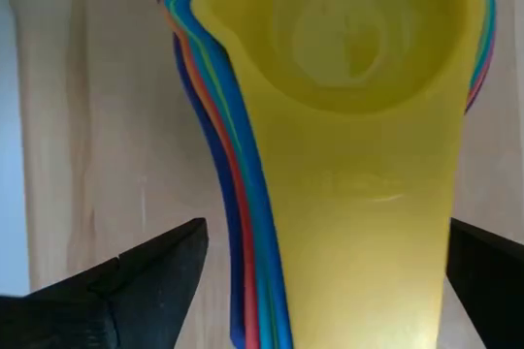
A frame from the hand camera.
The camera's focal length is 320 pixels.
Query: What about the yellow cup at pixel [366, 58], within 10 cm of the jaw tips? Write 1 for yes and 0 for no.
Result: 1
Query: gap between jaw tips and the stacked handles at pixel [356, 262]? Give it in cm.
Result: Approximately 3.9 cm.
